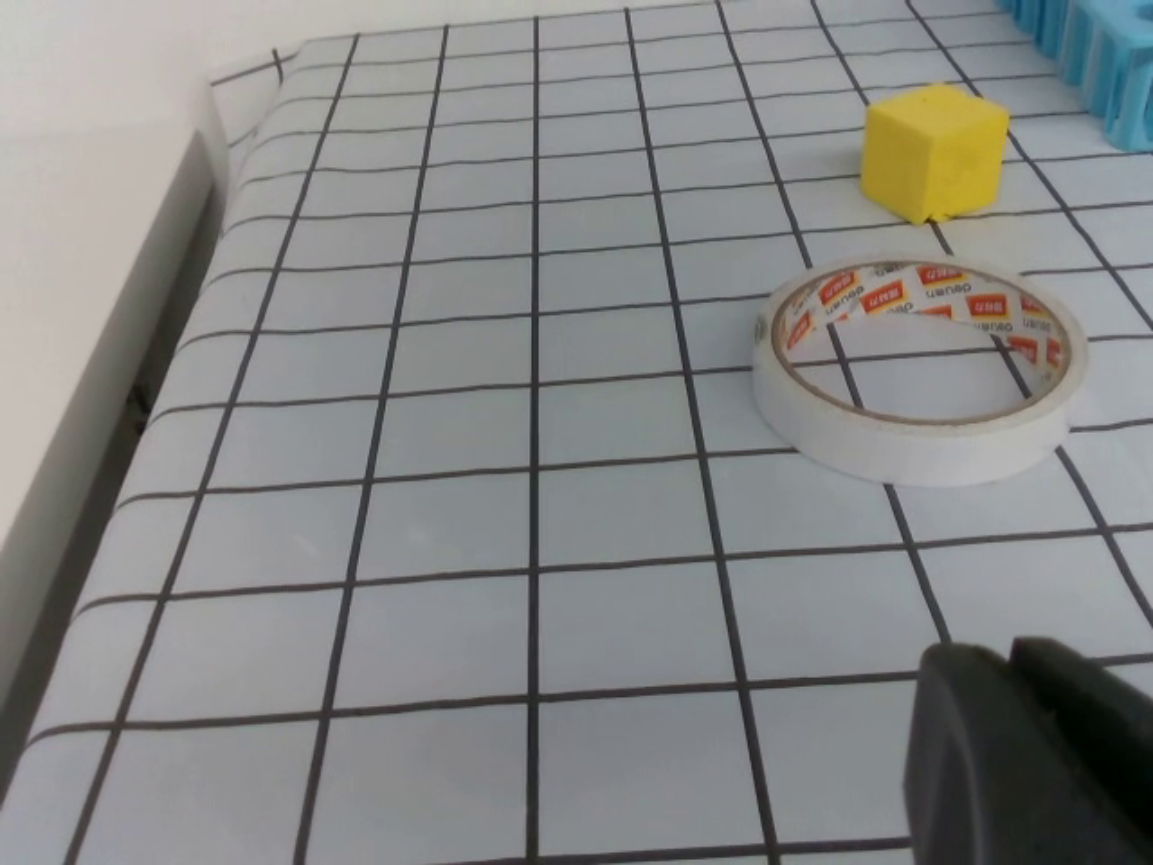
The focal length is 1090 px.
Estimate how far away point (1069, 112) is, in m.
0.501
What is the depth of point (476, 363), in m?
0.382
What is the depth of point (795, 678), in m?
0.269
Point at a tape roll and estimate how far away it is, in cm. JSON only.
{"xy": [919, 370], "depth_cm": 36.0}
